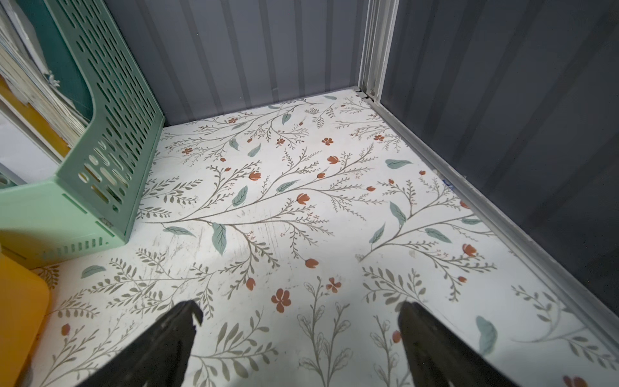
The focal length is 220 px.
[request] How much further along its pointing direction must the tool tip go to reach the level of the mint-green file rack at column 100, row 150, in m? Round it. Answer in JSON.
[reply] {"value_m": 0.15}
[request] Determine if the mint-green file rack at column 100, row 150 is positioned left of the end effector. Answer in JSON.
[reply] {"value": true}
